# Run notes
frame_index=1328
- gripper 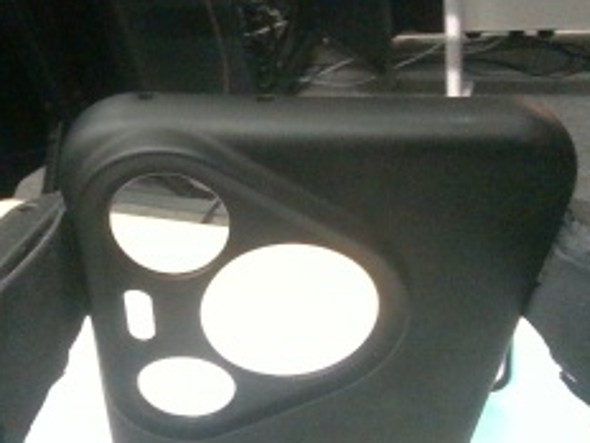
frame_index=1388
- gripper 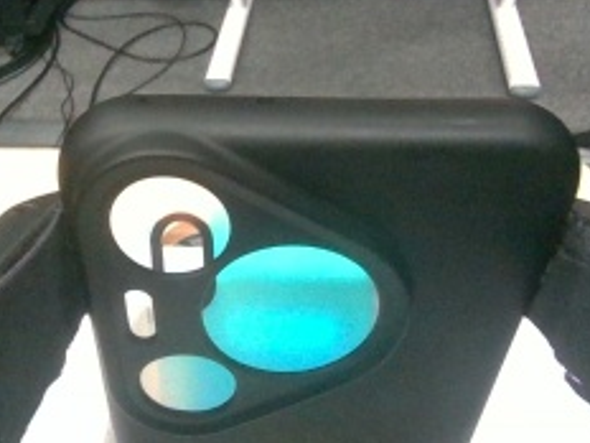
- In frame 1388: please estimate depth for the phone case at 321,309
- 9 cm
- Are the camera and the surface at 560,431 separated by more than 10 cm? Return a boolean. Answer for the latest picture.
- true
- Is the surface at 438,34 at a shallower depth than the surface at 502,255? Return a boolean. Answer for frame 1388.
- false
